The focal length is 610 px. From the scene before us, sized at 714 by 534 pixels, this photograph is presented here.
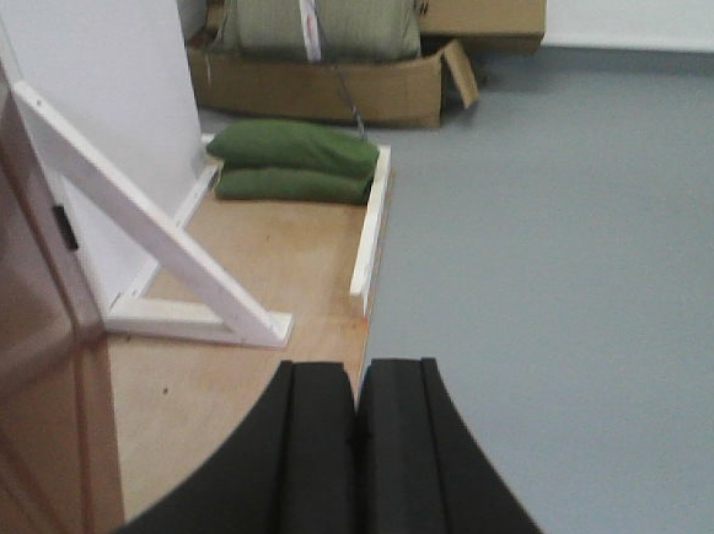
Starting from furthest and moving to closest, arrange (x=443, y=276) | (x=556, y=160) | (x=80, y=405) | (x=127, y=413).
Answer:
(x=556, y=160) → (x=443, y=276) → (x=127, y=413) → (x=80, y=405)

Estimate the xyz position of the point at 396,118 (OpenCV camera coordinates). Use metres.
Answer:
(0.132, -0.500, 2.028)

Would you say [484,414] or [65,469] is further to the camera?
[484,414]

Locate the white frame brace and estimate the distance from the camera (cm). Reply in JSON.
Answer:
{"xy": [149, 225], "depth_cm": 111.7}

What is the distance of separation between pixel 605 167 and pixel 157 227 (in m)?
1.375

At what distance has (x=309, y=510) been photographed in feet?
0.295

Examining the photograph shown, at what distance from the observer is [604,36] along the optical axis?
233.0 centimetres

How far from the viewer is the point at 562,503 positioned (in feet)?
3.447

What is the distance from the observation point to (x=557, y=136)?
202.0 cm

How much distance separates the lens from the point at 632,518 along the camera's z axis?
1031 mm

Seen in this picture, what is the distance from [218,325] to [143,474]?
0.329m

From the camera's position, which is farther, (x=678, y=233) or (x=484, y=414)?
(x=678, y=233)

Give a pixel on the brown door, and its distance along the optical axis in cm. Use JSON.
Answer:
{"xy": [28, 349], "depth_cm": 78.2}

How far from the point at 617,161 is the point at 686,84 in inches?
28.20

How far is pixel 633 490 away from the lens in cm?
106.7

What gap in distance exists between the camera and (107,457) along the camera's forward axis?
106.3 centimetres

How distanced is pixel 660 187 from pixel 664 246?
289 mm

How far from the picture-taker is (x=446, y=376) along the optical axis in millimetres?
1257

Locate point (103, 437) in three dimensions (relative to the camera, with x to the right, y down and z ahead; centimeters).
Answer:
(-42.4, 28.6, 103.6)
